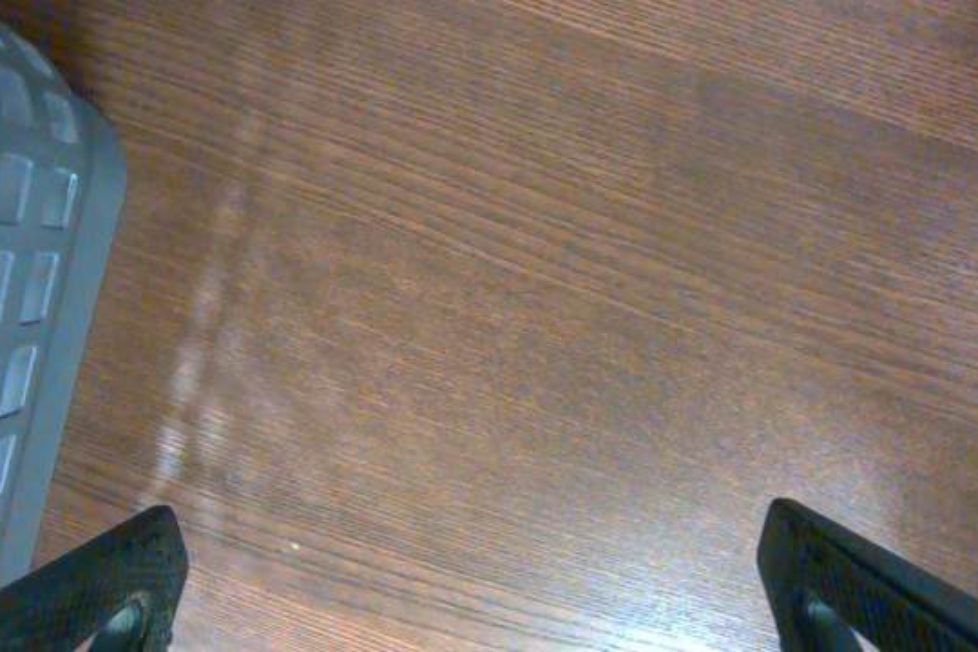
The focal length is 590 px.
Query: need to line up on the grey perforated plastic basket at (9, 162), how much each way
In millimeters, please.
Result: 147 left, 38 up
Query: What is the projected distance from the fingertips to the grey perforated plastic basket along the approach direction? In millimeters, please.
Result: 117
